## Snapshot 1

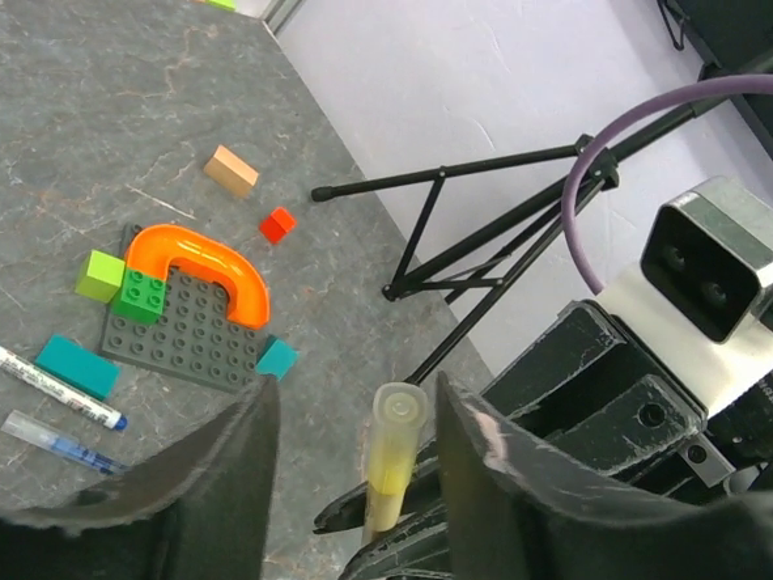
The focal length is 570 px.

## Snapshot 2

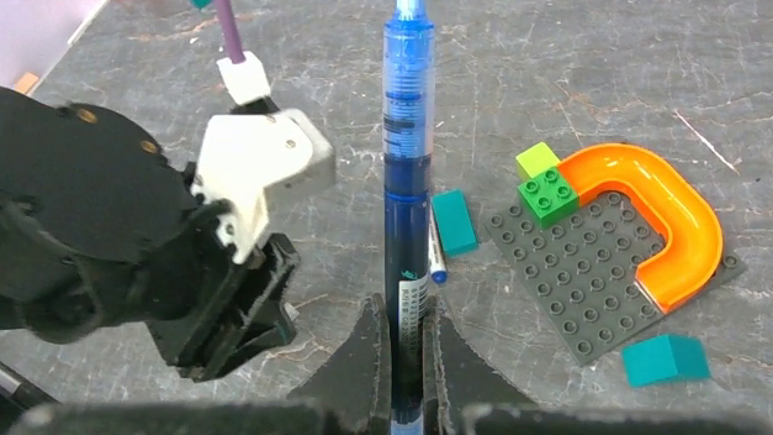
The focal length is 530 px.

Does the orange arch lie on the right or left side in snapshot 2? right
